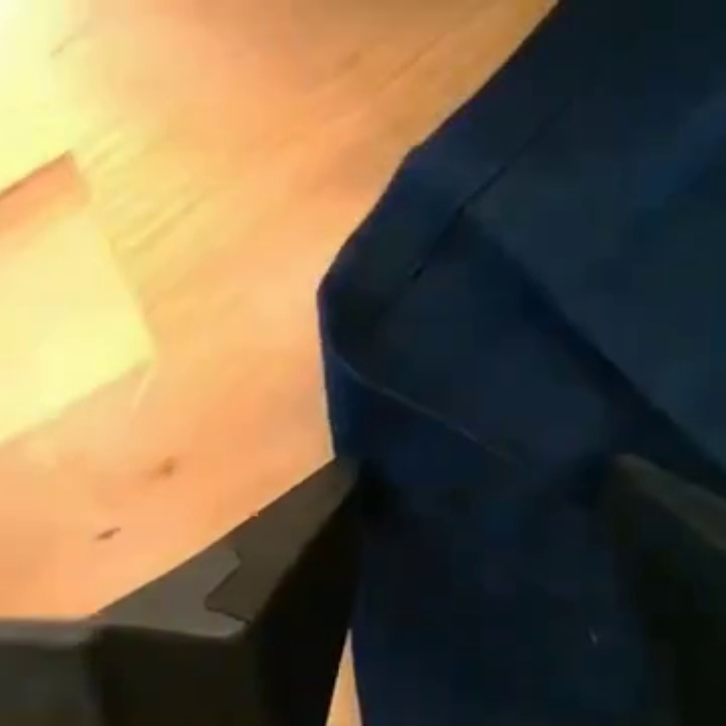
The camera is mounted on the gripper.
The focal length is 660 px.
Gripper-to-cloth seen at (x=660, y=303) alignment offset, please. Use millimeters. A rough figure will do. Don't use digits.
right by twenty-eight millimetres / up by twenty-nine millimetres

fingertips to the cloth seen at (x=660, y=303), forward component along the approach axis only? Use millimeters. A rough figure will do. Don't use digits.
seven millimetres

